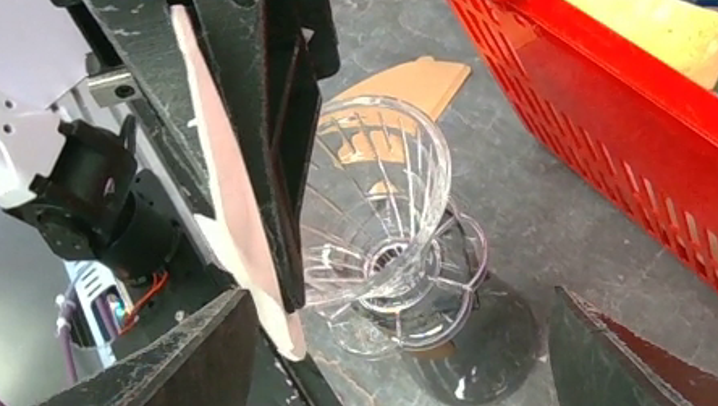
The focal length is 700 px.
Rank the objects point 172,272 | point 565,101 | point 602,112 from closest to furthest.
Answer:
1. point 602,112
2. point 565,101
3. point 172,272

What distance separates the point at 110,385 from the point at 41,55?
799 mm

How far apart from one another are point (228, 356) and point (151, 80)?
75mm

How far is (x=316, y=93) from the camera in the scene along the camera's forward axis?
225mm

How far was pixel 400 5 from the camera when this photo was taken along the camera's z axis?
0.671 m

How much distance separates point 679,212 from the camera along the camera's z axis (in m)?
0.338

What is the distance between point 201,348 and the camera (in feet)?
0.361

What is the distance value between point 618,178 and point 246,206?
0.941ft

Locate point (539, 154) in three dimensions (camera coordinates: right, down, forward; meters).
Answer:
(0.137, -0.036, 0.517)

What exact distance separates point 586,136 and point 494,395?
172 mm

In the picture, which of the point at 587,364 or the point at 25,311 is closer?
the point at 587,364

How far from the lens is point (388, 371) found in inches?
18.88

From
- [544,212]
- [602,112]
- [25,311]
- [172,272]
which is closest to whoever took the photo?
[602,112]

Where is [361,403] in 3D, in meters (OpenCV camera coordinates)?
(0.003, 0.138, 0.476)

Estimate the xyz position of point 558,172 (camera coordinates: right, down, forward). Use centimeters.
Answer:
(14.7, -2.2, 50.2)

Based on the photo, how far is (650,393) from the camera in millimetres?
84

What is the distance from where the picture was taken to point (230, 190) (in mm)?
171

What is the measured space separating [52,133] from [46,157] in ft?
0.064

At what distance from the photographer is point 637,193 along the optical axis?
15.01 inches

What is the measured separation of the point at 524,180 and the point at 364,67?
0.210 meters

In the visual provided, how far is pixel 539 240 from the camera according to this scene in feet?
1.578

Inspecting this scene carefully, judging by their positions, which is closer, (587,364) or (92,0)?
(587,364)

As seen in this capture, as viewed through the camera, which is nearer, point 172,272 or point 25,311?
point 172,272
